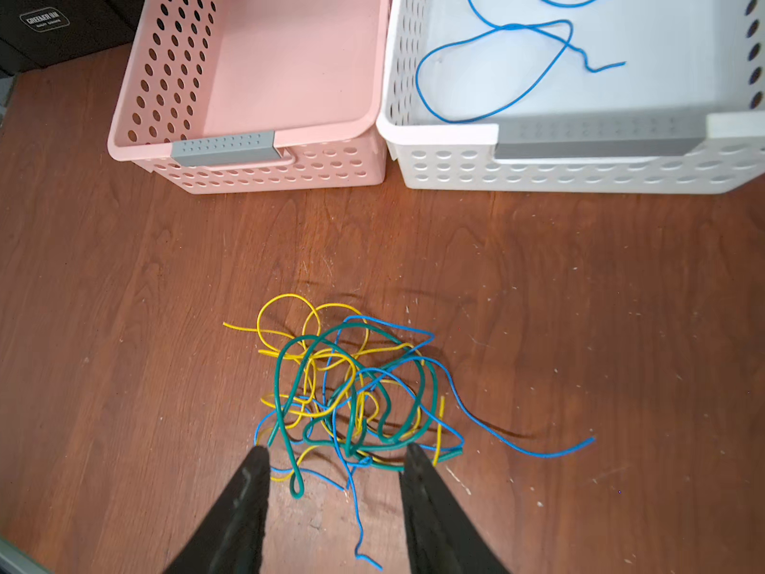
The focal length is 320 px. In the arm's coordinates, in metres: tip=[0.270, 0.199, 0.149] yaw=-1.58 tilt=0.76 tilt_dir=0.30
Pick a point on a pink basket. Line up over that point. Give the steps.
Pink basket: pixel (249, 100)
Spot straight below the gripper: (393, 412)
Offset right in the picture: about -0.130 m
Offset up in the picture: about 0.265 m
Picture right, in the arm's axes = (cos(yaw), sin(yaw)) = (cos(-1.58), sin(-1.58)) = (-0.009, -1.000)
Picture up, in the arm's axes = (-sin(yaw), cos(yaw)) = (1.000, -0.009)
Move = offset right * picture right + offset up * picture up = -0.130 * (-0.009, -1.000) + 0.265 * (1.000, -0.009) = (0.266, 0.128) m
New position = tip + move = (0.270, 0.199) + (0.266, 0.128) = (0.536, 0.327) m
Distance to move = sqrt(0.266^2 + 0.128^2) = 0.295 m
Lined up already (within 0.02 m)? 0.295 >= 0.02, so no
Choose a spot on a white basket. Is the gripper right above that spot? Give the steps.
White basket: pixel (718, 68)
Spot straight below the gripper: (393, 412)
Offset right in the picture: about 0.217 m
Offset up in the picture: about 0.204 m
Picture right, in the arm's axes = (cos(yaw), sin(yaw)) = (cos(-1.58), sin(-1.58)) = (-0.009, -1.000)
Picture up, in the arm's axes = (-sin(yaw), cos(yaw)) = (1.000, -0.009)
Move = offset right * picture right + offset up * picture up = 0.217 * (-0.009, -1.000) + 0.204 * (1.000, -0.009) = (0.202, -0.219) m
New position = tip + move = (0.270, 0.199) + (0.202, -0.219) = (0.472, -0.020) m
Distance to move = sqrt(0.202^2 + (-0.219)^2) = 0.298 m
Lined up (within 0.02 m)? 0.298 >= 0.02, so no
